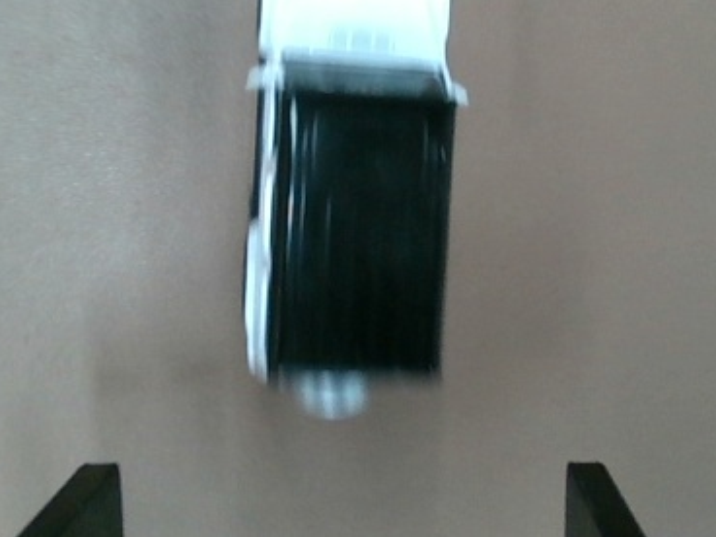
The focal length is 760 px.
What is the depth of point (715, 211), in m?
0.242
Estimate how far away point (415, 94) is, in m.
0.145
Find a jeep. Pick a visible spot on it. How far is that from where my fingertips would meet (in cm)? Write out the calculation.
Where the fingertips would meet: at (345, 476), depth ~ 16.4 cm
Jeep: at (353, 170), depth ~ 14.3 cm
Ahead = object depth - fingertip depth = 14.3 - 16.4 = -2.1 cm
Right of the fingertips ~ 0.3 cm
Down from the fingertips ~ -6.6 cm
Straight-line distance = sqrt(ahead**2 + right**2 + down**2) = sqrt((-2.1)**2 + 0.3**2 + (-6.6)**2) = 6.9 cm
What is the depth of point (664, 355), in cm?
24.1
